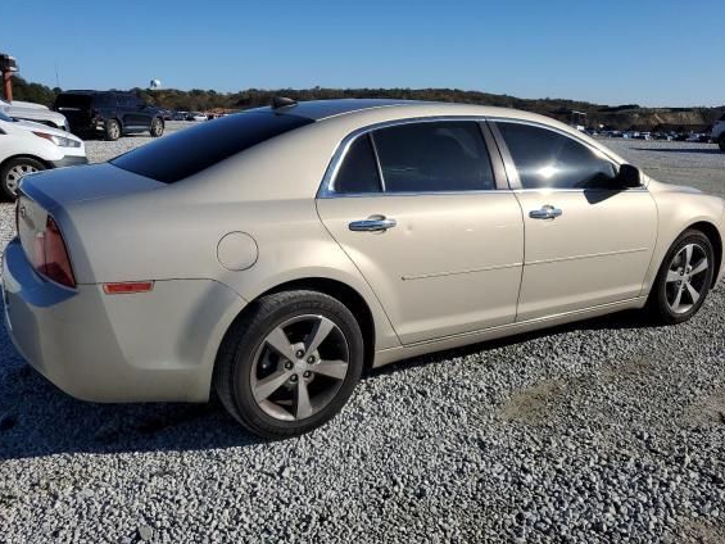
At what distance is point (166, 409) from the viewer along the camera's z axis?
349cm

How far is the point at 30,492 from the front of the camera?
2.74 metres

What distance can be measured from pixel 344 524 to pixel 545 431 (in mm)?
1247

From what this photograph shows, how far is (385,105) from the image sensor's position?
12.4 feet

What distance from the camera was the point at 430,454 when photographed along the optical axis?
10.1 ft

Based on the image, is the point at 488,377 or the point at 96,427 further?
the point at 488,377

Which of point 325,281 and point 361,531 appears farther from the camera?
point 325,281

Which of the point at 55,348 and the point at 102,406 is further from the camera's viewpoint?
the point at 102,406

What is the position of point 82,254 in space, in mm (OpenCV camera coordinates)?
(-1130, -70, 2723)

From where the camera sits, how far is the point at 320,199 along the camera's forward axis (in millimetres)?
3222

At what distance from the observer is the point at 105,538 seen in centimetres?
247

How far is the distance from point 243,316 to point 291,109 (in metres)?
1.41

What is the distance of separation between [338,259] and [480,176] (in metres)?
1.12

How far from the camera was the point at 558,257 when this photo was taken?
13.2 feet

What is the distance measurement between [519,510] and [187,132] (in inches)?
106

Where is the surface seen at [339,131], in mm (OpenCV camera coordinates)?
(-117, -708, 3412)

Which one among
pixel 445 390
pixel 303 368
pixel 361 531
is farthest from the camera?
pixel 445 390

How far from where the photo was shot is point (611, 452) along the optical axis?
3.14 meters

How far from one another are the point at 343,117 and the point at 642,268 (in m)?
2.36

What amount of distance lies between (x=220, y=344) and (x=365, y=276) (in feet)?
2.52

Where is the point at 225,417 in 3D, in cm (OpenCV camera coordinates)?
(-70, 74, 343)

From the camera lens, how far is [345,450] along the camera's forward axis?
123 inches

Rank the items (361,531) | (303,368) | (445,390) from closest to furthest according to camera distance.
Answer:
(361,531)
(303,368)
(445,390)
